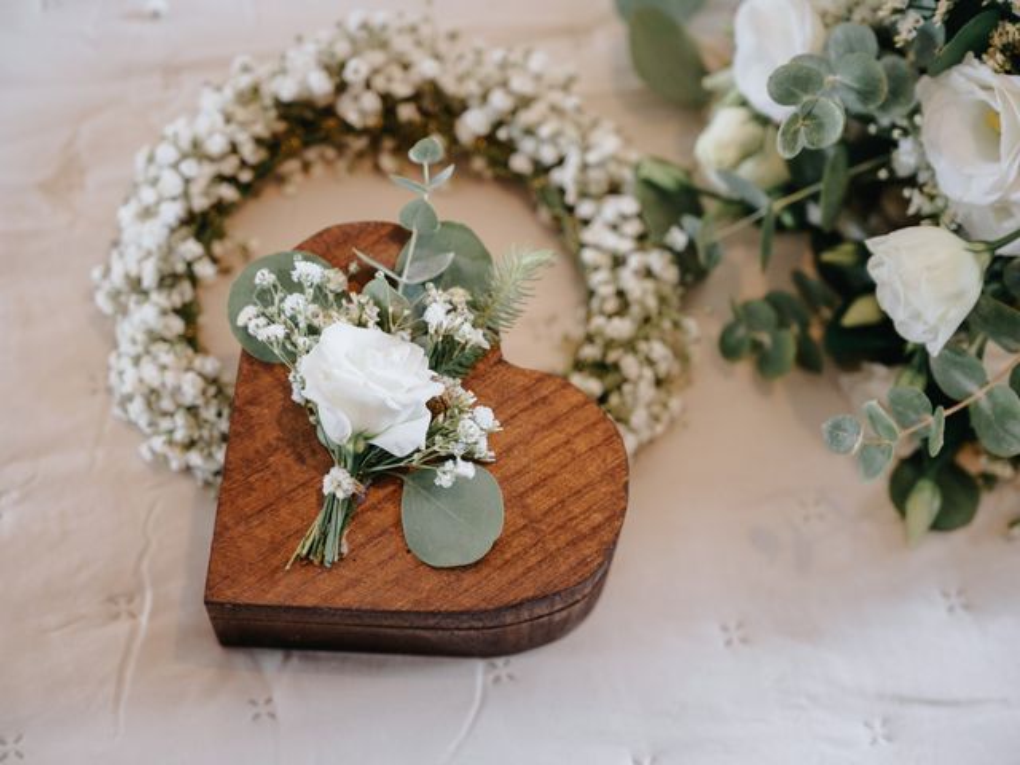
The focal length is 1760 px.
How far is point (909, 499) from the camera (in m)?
0.72
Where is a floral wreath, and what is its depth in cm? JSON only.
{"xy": [346, 128], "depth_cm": 76.2}
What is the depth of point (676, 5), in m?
0.80
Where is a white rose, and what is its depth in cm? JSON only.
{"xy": [370, 388], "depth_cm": 59.8}
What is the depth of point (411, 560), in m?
0.62
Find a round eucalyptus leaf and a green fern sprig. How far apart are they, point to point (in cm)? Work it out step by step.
Round eucalyptus leaf: pixel (247, 295), depth ≈ 65.8 cm
Green fern sprig: pixel (510, 289), depth ≈ 64.7 cm
Offset in the image plane ≈ 9.8 cm
Depth offset = 65.8 − 64.7 = 1.1 cm
Distance = √(offset in the image plane² + depth offset²) = √(9.8² + 1.1²) = 9.9 cm
